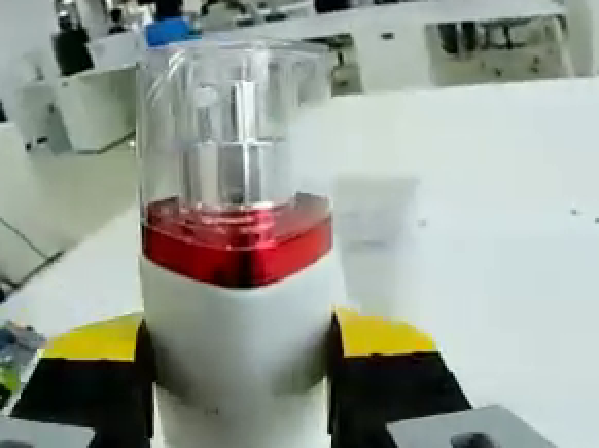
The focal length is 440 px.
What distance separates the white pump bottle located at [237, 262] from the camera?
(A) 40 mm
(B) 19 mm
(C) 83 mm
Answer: (C)
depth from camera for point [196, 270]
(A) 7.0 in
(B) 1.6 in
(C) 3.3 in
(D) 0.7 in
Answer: (C)
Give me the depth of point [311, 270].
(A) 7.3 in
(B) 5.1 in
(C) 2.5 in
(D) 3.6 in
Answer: (D)
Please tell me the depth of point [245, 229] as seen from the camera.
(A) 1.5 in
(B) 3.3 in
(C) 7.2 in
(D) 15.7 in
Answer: (B)
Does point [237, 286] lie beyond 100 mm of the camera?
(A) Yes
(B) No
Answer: (B)
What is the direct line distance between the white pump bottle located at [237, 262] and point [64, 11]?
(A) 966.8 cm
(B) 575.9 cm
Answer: (B)
